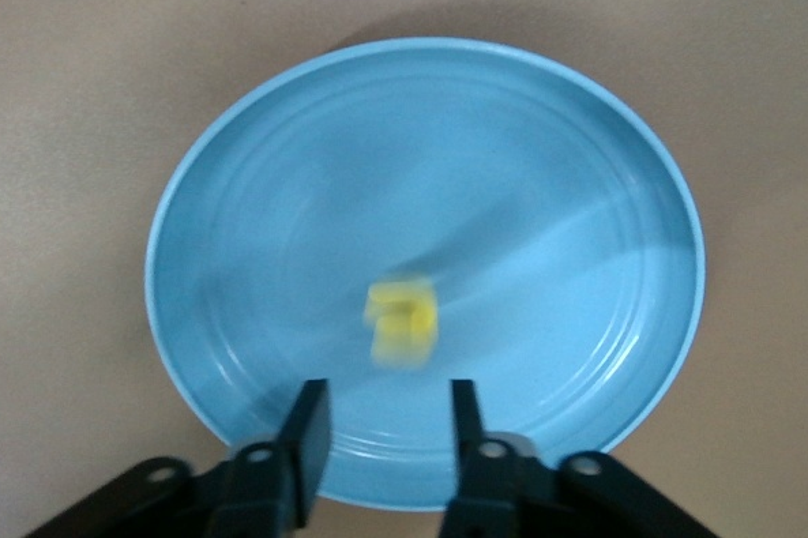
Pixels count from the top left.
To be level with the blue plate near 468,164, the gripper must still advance 3 centimetres.
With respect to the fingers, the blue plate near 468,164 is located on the right.
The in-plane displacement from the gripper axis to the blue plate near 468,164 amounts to 3 centimetres right and 7 centimetres up.
